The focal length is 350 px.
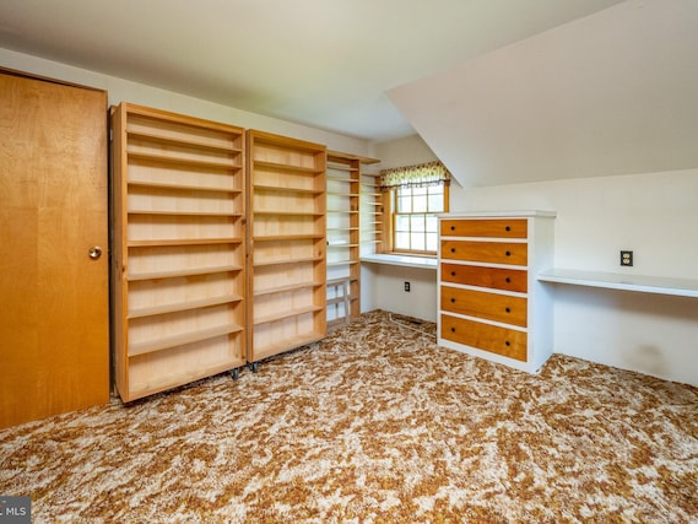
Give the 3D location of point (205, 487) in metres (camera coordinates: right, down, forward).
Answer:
(-0.67, 1.05, 1.60)

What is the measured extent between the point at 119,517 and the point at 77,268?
1492 millimetres

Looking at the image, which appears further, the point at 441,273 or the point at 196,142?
the point at 441,273

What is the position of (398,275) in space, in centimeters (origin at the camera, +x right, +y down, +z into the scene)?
(64, 18, 460)

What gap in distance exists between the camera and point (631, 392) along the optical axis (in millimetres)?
2535

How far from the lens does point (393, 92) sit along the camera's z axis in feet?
9.53

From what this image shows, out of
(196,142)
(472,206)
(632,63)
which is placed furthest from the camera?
(472,206)

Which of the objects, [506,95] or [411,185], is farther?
[411,185]

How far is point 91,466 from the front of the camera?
1718mm

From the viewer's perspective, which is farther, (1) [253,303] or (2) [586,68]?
(1) [253,303]

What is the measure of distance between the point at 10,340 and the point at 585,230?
424cm

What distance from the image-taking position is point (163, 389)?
2364 mm

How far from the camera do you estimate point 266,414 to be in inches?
87.5

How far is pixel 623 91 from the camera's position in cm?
223

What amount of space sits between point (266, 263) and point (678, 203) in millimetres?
3180

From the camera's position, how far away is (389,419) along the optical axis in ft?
7.12

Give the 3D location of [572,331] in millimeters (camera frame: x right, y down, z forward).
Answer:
(2009, 632, 3206)

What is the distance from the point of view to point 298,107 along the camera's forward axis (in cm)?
328

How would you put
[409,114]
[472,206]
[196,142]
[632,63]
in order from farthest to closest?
1. [472,206]
2. [409,114]
3. [196,142]
4. [632,63]

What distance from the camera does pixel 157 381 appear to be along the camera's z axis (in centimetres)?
246

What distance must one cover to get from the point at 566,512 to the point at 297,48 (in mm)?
2798

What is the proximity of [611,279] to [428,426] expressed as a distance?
1824 millimetres

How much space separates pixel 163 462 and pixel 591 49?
3280 mm
